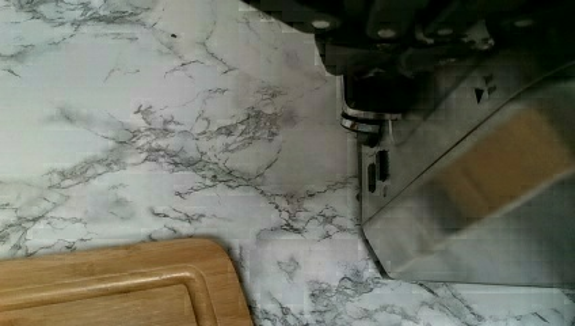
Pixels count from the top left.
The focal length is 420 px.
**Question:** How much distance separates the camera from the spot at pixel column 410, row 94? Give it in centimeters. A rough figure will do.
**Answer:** 19

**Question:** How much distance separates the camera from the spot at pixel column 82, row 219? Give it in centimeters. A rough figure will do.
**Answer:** 24

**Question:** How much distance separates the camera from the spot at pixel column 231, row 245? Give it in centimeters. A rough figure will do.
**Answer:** 24

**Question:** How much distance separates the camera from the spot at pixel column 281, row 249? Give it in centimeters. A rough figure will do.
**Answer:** 25

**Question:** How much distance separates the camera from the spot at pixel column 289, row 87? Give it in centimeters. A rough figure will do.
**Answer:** 30

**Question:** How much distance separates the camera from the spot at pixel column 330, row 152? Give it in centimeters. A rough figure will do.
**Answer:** 28

